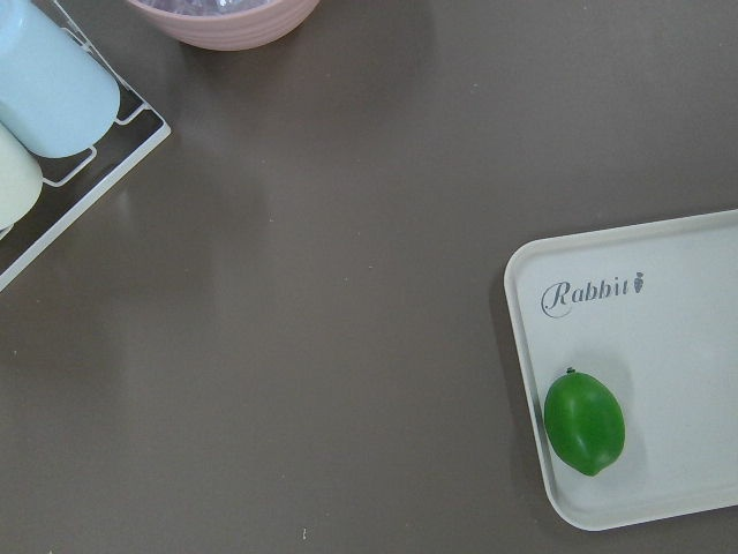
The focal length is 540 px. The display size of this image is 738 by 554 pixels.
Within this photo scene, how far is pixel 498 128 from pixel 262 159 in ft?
0.66

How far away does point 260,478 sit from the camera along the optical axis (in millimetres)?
403

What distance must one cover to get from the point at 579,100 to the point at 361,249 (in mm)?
230

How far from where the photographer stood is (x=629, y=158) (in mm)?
454

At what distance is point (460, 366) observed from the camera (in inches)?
16.56

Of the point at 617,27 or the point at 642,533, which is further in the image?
the point at 617,27

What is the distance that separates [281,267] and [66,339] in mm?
177

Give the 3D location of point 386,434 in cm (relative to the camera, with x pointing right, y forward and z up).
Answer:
(1.3, 41.0, -11.8)

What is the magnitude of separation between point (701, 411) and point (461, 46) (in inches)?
14.12

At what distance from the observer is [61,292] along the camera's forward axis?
0.43m

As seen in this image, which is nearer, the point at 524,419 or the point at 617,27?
the point at 524,419

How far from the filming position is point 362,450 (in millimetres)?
408

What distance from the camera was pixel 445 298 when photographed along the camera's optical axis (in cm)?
43.0

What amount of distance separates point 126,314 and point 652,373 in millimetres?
416

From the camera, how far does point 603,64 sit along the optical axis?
1.541ft

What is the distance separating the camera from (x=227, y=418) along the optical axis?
1.348ft

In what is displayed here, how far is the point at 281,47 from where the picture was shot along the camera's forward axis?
467 millimetres

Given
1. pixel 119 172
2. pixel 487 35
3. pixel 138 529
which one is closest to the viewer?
pixel 138 529

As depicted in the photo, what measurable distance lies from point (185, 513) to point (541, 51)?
47.8 cm

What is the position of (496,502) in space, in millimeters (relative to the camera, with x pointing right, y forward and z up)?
(95, 403, -167)

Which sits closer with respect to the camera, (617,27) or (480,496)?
(480,496)

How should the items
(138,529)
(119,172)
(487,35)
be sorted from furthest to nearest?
(487,35)
(119,172)
(138,529)

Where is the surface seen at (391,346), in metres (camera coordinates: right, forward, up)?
(0.017, 0.422, -0.052)
